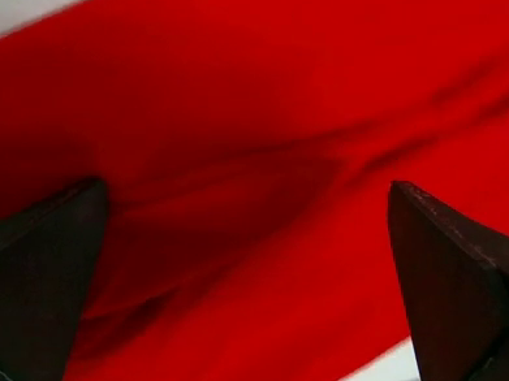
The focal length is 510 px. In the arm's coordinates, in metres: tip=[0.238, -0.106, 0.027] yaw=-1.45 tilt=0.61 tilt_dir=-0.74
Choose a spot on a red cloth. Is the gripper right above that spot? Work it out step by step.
Red cloth: at (462, 27)
Going straight down, the gripper lands at: (222, 166)
Offset right in the image ≈ 0.090 m
Offset up in the image ≈ 0.033 m
Image right, in the arm's axes = (cos(yaw), sin(yaw)) = (cos(-1.45), sin(-1.45)) = (0.121, -0.993)
Image up, in the arm's axes = (-sin(yaw), cos(yaw)) = (0.993, 0.121)
Move = offset right · image right + offset up · image up = 0.090 · (0.121, -0.993) + 0.033 · (0.993, 0.121) = (0.044, -0.085) m
Target = tip + move = (0.238, -0.106) + (0.044, -0.085) = (0.282, -0.191) m
Length of the move = √(0.044² + (-0.085)²) = 0.096 m
Lined up (within 0.02 m)? 0.096 ≥ 0.02, so no
